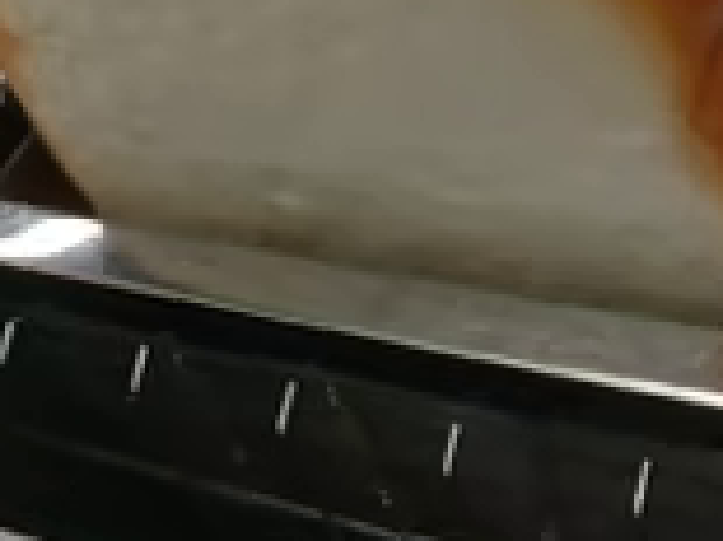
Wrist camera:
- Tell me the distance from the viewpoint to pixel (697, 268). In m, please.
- 0.16 metres
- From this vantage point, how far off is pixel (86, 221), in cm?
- 20 centimetres
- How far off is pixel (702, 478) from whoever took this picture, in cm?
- 16 centimetres
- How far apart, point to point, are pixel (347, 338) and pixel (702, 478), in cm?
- 5 centimetres
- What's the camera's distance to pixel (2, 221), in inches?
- 8 inches
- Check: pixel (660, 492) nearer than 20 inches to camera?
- yep
